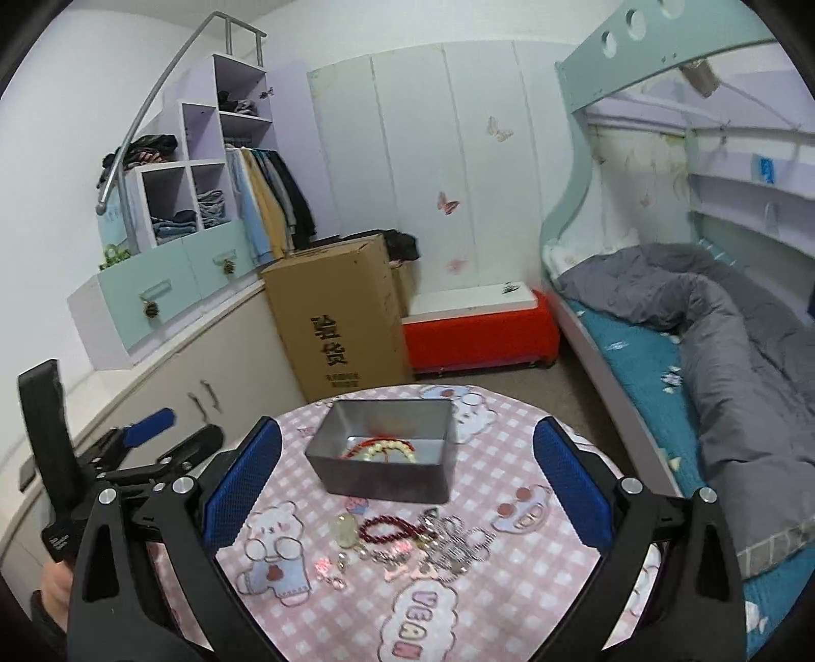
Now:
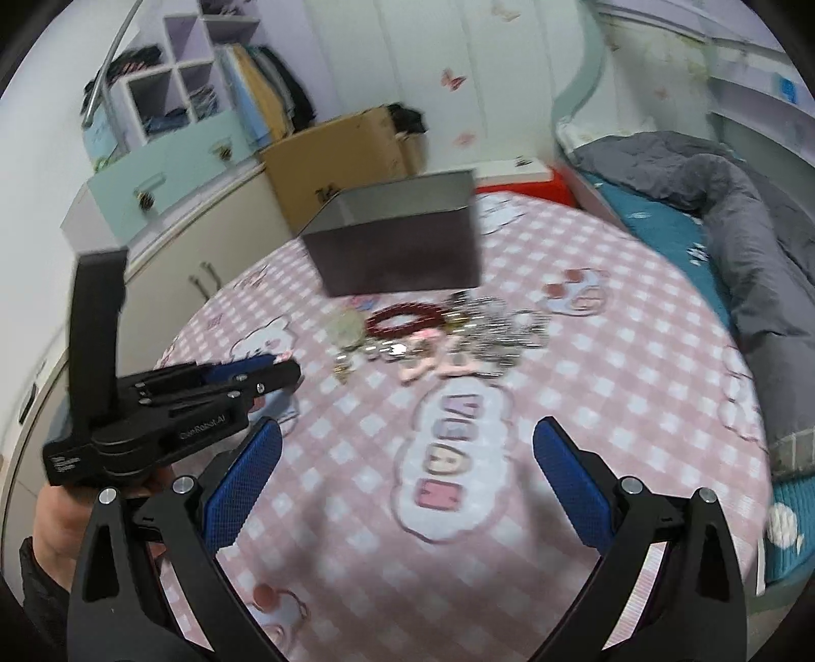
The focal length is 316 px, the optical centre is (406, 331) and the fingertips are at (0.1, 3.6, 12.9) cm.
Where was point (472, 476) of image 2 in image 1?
[429, 642]
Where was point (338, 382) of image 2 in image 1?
[339, 571]
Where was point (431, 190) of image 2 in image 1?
[416, 416]
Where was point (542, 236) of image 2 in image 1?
[506, 450]
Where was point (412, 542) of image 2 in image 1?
out of view
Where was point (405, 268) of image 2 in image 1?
[390, 479]
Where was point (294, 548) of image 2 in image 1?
out of view
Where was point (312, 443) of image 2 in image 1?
[323, 613]
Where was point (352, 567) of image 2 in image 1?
out of view
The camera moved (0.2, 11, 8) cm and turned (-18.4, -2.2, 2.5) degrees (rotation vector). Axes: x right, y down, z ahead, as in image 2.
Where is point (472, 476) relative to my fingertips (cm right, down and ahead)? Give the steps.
Match in image 1: (429, 642)
Lens distortion: too large to triangulate
Estimated depth ≈ 14.0 cm
Right of the camera ≈ 3.2 cm
Down from the camera ≈ 7.1 cm
From the fingertips = (right, down, depth) - fingertips = (3.2, 7.1, 14.0) - (0.1, 3.6, 12.9) = (3.1, 3.5, 1.1) cm
Would closing now pinch that exact spot? no
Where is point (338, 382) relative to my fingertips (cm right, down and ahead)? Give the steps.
Match in image 1: (339, 571)
Lens distortion: too large to triangulate
Estimated depth ≈ 20.7 cm
Right of the camera ≈ -4.6 cm
Down from the camera ≈ 3.4 cm
From the fingertips = (right, down, depth) - fingertips = (-4.6, 3.4, 20.7) - (0.1, 3.6, 12.9) = (-4.7, -0.2, 7.8) cm
Would closing now pinch that exact spot? no
